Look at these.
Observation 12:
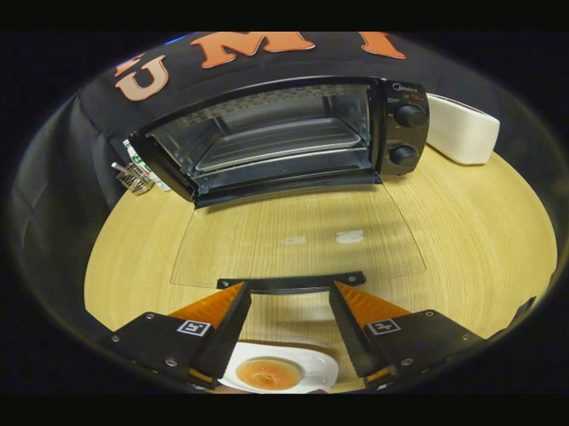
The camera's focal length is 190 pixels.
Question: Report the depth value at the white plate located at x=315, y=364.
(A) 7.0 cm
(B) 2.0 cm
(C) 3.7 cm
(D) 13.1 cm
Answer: D

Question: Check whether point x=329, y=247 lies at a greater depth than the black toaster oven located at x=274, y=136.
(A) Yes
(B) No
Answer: B

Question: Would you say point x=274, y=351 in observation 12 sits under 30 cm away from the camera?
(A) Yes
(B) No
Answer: A

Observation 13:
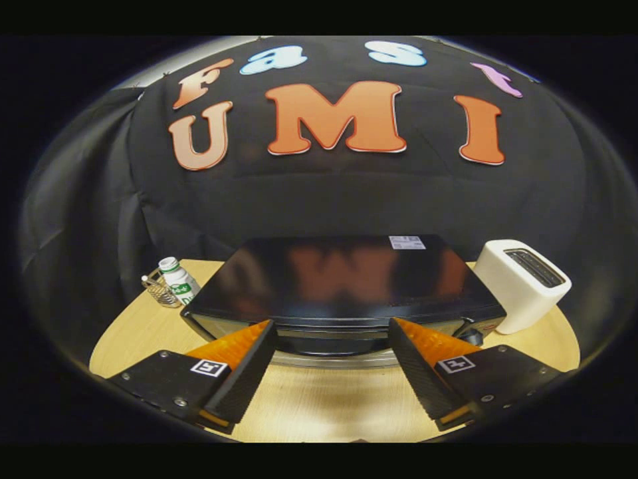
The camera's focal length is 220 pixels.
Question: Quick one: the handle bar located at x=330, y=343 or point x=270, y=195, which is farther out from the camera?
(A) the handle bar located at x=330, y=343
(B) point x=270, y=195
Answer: B

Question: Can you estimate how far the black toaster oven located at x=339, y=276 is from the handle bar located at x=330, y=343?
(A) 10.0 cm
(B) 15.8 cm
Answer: A

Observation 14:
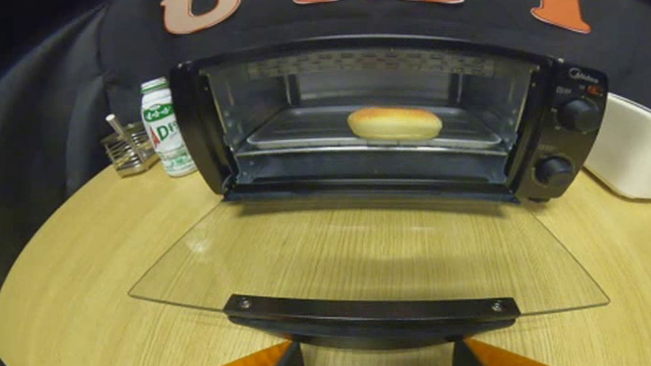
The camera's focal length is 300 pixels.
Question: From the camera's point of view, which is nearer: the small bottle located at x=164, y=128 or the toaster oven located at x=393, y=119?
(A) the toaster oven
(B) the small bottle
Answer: A

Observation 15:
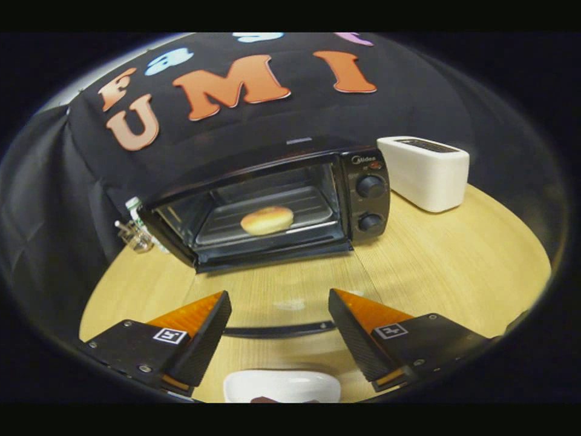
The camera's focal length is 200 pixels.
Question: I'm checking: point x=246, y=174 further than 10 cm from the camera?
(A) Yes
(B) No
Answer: A

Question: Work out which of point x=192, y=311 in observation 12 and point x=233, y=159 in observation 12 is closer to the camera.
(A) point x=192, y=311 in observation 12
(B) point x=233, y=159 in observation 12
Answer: A

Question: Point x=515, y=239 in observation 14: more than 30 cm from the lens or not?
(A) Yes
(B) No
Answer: B

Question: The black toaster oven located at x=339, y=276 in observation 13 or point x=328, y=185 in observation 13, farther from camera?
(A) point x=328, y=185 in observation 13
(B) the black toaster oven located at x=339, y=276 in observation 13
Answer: A

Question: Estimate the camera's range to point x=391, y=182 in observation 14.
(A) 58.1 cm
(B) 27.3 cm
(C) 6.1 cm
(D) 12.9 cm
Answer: B

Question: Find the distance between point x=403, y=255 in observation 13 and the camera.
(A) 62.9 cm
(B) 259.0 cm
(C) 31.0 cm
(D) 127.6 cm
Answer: C

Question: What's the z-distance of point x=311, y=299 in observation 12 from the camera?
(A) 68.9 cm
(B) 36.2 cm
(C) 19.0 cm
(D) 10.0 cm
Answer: C

